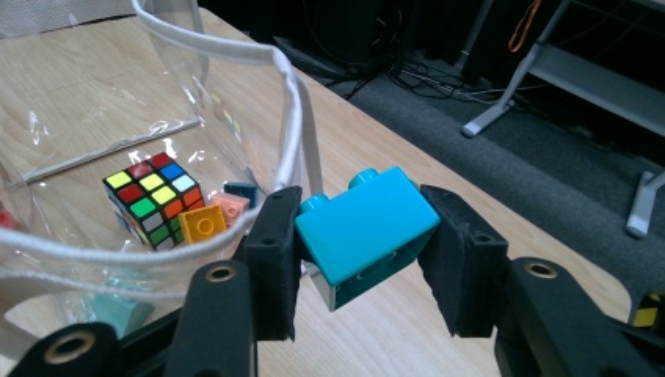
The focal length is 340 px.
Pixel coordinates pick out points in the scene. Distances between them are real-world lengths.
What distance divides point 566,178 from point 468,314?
6.087ft

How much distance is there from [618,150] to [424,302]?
84.05 inches

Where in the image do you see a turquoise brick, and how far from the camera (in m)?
[367, 228], 0.081 m

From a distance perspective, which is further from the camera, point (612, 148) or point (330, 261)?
point (612, 148)

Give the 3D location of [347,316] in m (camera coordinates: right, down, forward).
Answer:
(0.013, 0.111, 0.295)

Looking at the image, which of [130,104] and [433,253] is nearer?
[433,253]

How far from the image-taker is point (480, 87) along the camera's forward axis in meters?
2.034

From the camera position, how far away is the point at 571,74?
5.310 ft

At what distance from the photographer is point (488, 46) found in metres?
1.903

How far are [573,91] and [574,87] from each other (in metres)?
0.022

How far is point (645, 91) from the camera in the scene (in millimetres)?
1503

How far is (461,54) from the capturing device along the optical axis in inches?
84.64

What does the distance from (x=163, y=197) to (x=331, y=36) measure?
5.369 feet

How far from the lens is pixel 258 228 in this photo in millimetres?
77

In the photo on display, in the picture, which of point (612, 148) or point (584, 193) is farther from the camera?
point (612, 148)

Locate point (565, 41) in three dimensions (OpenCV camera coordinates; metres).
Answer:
(1.140, -0.718, 1.656)

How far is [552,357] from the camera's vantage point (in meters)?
0.049

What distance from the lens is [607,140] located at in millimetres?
1861
